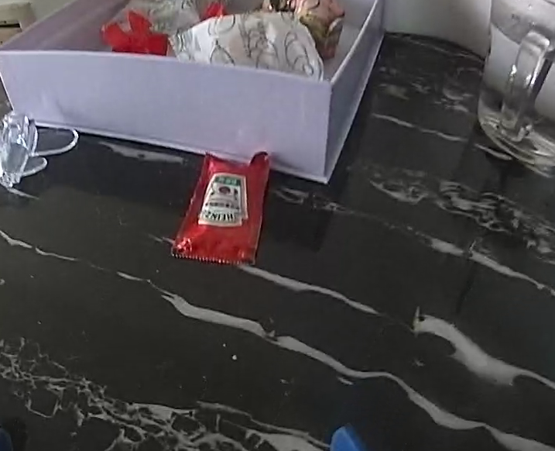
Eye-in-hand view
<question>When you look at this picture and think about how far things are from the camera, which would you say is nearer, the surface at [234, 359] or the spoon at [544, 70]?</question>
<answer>the surface at [234, 359]</answer>
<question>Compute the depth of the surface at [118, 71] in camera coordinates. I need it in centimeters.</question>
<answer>24.7 cm</answer>
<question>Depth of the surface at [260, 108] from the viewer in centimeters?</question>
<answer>23.9 cm</answer>
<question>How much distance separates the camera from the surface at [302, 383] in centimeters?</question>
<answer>17.4 cm</answer>
